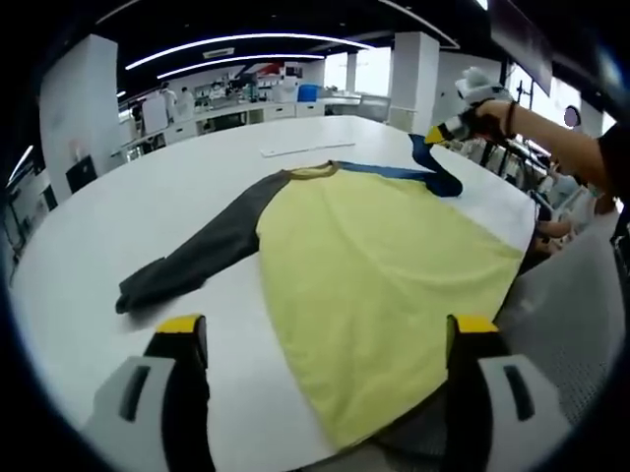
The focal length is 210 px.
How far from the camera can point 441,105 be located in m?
3.81

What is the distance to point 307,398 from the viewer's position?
12.6cm

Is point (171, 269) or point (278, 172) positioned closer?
point (171, 269)

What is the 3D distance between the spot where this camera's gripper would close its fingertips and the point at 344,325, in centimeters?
7.0

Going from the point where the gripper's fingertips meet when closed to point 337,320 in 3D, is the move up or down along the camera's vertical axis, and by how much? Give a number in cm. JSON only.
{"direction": "down", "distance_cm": 3.4}

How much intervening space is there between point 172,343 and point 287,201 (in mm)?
292

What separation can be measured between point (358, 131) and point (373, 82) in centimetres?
556.0

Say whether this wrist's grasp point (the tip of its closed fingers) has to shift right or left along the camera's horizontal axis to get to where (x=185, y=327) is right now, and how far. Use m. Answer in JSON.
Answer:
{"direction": "left", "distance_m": 0.065}

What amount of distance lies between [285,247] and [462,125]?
36.5 cm

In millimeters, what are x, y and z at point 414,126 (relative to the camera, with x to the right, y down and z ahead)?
(1963, -2265, 3763)

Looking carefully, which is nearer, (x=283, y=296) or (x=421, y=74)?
(x=283, y=296)

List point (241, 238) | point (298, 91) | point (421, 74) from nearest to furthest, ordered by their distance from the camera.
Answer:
point (241, 238) < point (298, 91) < point (421, 74)

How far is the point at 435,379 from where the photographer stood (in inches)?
5.14

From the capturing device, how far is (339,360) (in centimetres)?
15.3

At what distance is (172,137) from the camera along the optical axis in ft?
5.38

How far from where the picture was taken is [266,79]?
4.81 meters

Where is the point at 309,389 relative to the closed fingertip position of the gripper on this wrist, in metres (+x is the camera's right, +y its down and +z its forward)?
(-0.009, 0.078, 0.008)

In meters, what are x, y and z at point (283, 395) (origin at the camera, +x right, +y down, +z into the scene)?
(-0.032, 0.133, 0.126)

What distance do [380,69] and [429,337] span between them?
20.760 ft

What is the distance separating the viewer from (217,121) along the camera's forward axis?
8.575ft

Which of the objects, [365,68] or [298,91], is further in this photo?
[365,68]

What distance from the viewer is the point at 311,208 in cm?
32.3

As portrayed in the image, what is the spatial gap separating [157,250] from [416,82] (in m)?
4.84

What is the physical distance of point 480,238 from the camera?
0.28 meters

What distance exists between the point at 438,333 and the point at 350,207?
227 millimetres

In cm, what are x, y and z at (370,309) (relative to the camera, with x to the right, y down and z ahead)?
(4.7, 7.8, 19.4)

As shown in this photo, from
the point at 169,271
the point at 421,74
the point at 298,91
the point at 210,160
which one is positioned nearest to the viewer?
the point at 169,271
